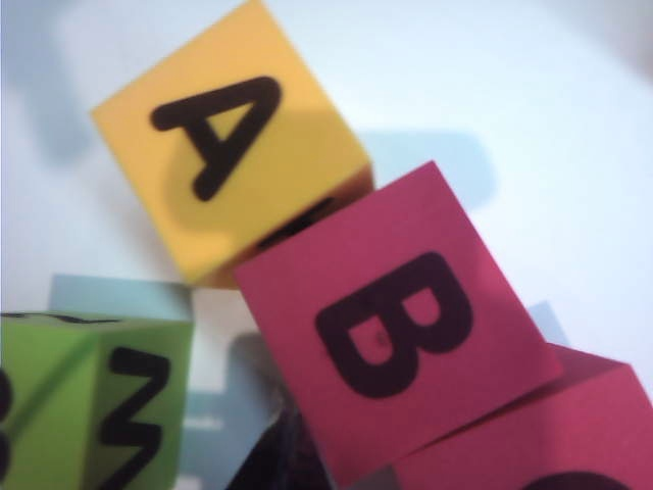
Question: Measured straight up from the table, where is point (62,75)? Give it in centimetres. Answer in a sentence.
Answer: It's 0.0 centimetres up.

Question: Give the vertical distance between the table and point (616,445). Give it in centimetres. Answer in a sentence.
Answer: Its height is 5.4 centimetres.

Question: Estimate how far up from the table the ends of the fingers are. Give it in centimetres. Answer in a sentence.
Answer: The drop is 5.2 centimetres.

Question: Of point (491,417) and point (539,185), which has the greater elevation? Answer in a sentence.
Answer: Point (491,417) is higher.

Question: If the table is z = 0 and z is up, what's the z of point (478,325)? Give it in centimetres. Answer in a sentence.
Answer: Its height is 5.5 centimetres.

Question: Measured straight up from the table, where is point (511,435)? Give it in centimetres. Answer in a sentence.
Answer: Its height is 5.4 centimetres.

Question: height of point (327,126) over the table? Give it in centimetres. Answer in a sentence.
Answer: It's 5.0 centimetres up.

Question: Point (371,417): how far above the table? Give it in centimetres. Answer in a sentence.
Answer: Its height is 5.6 centimetres.

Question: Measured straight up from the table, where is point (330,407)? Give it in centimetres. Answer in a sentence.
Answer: Its height is 5.6 centimetres.

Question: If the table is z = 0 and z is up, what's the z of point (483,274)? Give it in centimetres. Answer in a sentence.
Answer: Its height is 5.5 centimetres.

